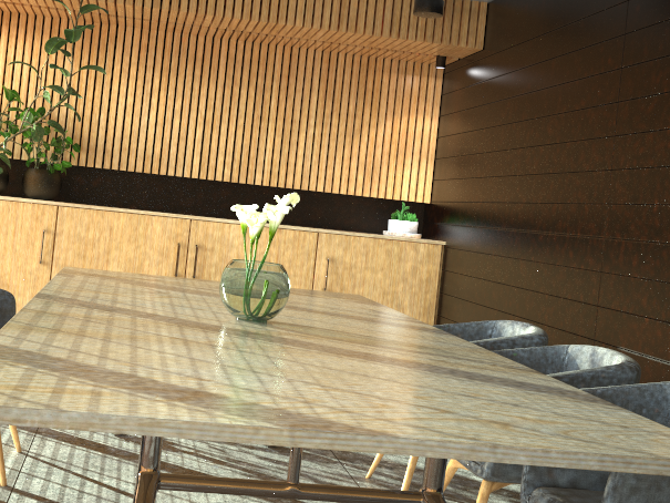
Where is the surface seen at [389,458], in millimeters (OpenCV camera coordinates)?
(315, 1223, 5962)

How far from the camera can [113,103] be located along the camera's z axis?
9510mm

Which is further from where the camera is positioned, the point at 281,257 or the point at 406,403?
the point at 281,257

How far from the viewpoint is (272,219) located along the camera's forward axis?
13.2 ft

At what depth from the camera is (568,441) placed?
91.9 inches

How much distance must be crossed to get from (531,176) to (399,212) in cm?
238

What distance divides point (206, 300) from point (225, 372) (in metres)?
1.99

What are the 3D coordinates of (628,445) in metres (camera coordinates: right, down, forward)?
(0.67, 0.45, 2.37)

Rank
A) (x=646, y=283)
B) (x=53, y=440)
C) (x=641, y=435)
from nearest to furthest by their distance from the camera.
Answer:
(x=641, y=435) < (x=53, y=440) < (x=646, y=283)

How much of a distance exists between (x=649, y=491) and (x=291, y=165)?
23.4 ft

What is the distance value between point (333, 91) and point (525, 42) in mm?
2583

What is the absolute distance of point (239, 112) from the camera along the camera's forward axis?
9.77m

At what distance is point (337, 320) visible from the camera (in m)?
4.43

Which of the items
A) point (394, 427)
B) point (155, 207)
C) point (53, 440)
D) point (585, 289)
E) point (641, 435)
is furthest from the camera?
point (155, 207)

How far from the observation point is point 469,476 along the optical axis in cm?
575

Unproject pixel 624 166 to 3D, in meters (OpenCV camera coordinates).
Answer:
(1.81, -0.54, 6.33)

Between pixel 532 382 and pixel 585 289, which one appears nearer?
pixel 532 382

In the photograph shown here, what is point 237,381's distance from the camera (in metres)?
2.59

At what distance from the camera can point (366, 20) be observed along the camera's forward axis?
8861mm

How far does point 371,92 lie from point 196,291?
5397mm

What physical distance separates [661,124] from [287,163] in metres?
4.81

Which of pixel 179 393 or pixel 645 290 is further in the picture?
pixel 645 290

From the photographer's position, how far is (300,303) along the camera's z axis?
16.8 feet
